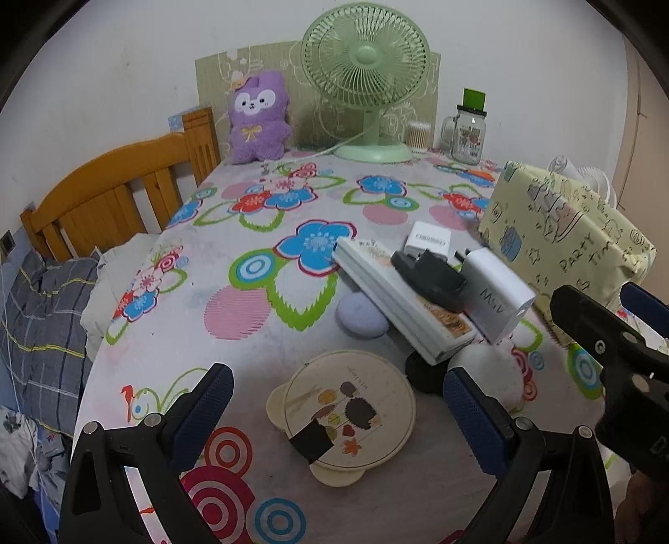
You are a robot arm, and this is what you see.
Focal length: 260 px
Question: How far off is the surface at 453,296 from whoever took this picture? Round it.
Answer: 16cm.

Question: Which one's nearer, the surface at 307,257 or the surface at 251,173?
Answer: The surface at 307,257.

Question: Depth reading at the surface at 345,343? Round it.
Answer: 17cm.

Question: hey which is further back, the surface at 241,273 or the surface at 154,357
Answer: The surface at 241,273.

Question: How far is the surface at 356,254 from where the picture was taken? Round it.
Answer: 19cm.

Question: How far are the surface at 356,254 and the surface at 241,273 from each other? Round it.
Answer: 11cm.

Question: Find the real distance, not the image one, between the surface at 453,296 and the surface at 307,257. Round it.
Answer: 13cm.

